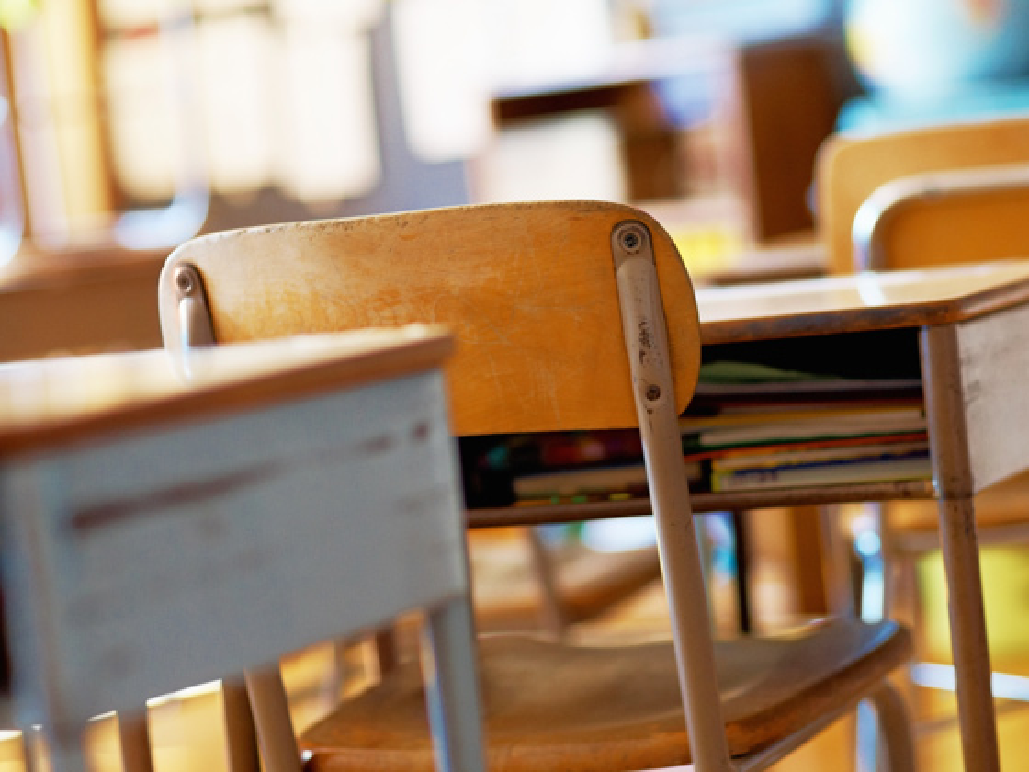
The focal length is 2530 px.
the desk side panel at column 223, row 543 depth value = 1.48 m
